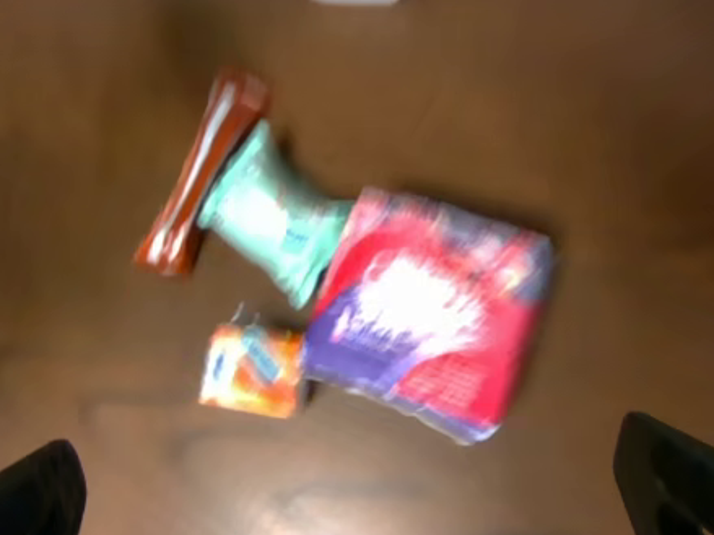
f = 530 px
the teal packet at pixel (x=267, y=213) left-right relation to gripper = Left
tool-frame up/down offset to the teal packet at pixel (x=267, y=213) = 4.5 cm down
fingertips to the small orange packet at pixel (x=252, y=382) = 28.4 cm
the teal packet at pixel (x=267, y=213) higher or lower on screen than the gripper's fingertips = Higher
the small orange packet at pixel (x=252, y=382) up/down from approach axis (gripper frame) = 15.0 cm down
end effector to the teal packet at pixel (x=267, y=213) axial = 29.3 cm
